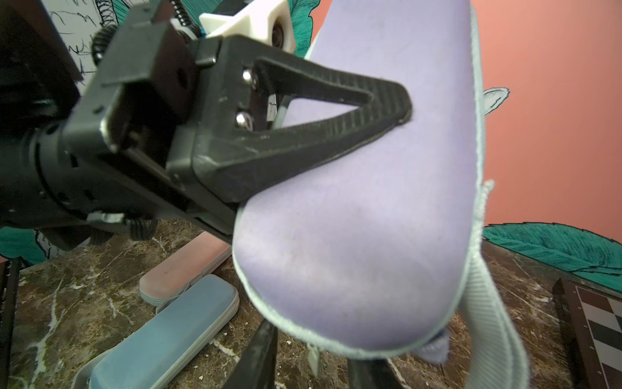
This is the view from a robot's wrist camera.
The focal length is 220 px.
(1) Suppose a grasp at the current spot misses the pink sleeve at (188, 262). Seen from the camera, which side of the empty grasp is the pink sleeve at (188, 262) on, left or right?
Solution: Left
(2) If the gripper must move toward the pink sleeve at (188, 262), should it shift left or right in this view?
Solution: Left
